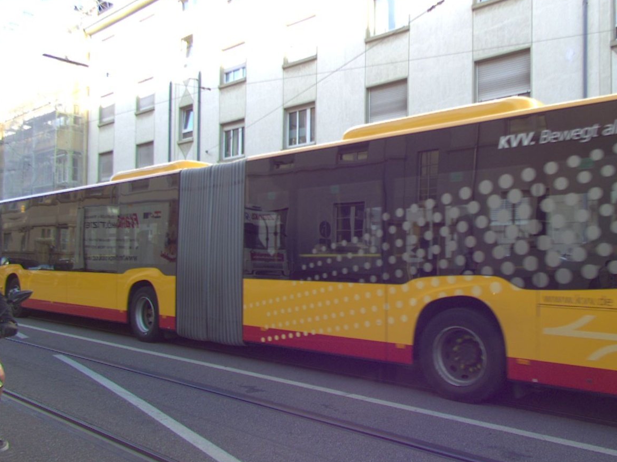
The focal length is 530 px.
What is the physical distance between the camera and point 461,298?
513 centimetres

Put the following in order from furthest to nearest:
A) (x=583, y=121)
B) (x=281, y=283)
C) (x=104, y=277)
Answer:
(x=104, y=277)
(x=281, y=283)
(x=583, y=121)

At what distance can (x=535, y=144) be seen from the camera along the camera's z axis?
4673mm

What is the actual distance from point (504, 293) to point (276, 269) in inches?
125

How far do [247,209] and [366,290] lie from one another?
238cm

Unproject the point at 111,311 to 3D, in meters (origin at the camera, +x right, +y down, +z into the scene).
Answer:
(-3.52, 1.43, 9.96)

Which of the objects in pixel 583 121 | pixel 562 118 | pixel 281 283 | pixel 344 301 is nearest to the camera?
pixel 583 121

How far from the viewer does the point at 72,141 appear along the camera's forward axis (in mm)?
33104

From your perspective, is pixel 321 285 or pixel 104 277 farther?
pixel 104 277

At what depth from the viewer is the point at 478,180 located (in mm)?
5986

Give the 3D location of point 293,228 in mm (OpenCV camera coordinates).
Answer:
(-183, -33, 6953)

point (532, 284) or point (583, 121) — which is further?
point (532, 284)

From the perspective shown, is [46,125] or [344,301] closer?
[344,301]

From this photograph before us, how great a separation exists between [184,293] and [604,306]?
6238 millimetres

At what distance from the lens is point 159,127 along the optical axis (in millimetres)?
27567

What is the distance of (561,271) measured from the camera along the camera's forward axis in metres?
4.52

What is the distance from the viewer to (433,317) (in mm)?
5299

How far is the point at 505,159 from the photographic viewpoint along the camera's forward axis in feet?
16.1

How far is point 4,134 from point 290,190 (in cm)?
4266

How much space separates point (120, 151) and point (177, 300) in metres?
23.7

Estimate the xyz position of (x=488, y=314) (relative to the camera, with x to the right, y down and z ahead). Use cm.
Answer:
(173, 78, 491)

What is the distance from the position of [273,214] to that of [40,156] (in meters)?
30.0

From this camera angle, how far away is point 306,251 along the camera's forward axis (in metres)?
6.90
